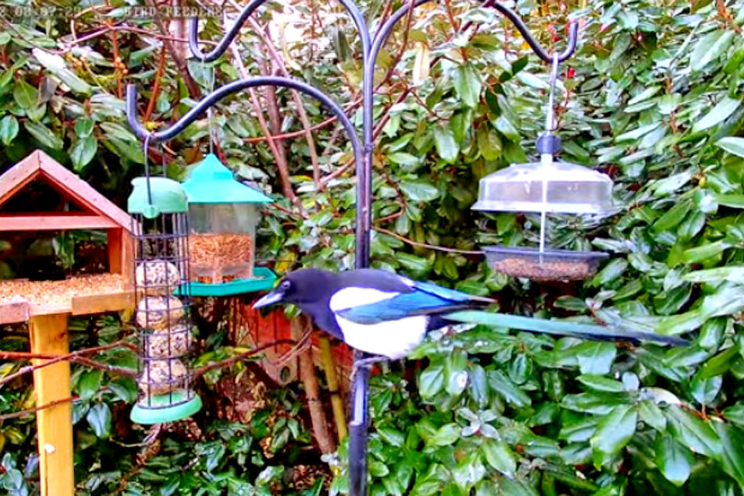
Operator: Find the depth of the seed feeder @ (161, 300).
1) 87.2 centimetres
2) 178.6 centimetres
Robot: 1
Operator: The black and white bird @ (397, 309) and the seed tray @ (543, 263): distance?
1) 15.6 centimetres
2) 27.1 centimetres
Robot: 1
Operator: depth from camera for the black and white bird @ (397, 309)
1) 71.4 centimetres
2) 49.4 centimetres
3) 34.2 centimetres
4) 103.2 centimetres
Robot: 1
